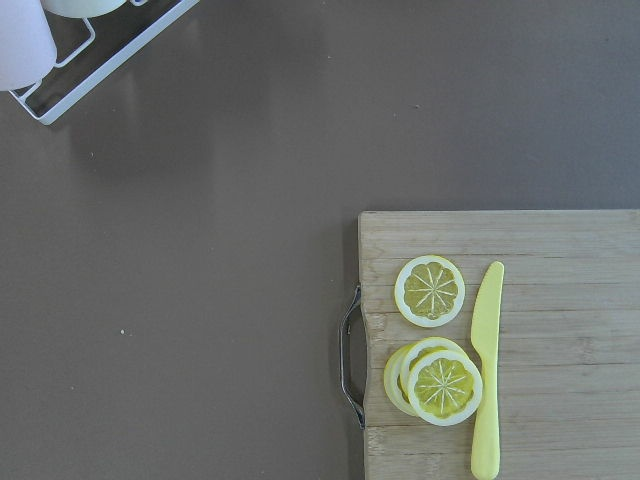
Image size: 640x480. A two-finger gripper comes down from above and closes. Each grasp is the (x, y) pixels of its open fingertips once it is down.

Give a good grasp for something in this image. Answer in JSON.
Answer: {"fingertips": [[417, 327], [452, 431]]}

